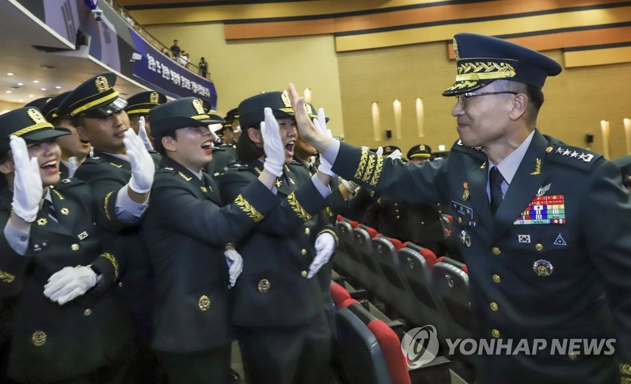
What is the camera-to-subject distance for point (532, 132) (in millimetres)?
1464

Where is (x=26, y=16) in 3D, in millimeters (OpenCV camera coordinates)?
(-3155, -1919, 5293)

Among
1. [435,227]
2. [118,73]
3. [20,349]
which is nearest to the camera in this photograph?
[20,349]

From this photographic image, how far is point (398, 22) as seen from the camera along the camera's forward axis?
17.0 m

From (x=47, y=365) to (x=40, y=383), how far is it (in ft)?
0.28

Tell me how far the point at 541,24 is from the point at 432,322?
695 inches

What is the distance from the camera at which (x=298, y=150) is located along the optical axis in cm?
255

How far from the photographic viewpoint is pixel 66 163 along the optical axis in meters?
2.75

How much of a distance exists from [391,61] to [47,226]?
54.0 ft

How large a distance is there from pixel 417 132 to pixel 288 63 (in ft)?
17.0

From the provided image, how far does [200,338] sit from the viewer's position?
1.85 metres

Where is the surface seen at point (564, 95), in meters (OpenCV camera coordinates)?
(9.09, -3.51, 17.70)

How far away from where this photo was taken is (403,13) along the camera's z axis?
55.7 feet

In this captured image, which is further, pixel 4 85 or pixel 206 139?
pixel 4 85

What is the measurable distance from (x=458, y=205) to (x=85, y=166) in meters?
1.70

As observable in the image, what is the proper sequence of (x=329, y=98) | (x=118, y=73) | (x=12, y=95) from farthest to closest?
1. (x=329, y=98)
2. (x=12, y=95)
3. (x=118, y=73)

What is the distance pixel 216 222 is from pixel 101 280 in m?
0.55

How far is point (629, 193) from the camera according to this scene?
1300 millimetres

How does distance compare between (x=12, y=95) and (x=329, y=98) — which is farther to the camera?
(x=329, y=98)

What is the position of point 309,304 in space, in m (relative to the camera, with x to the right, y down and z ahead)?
(-0.03, 0.47, 2.01)

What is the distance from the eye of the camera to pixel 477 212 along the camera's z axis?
1.46 meters

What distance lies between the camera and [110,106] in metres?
2.34

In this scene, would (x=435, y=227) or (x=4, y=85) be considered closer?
(x=435, y=227)
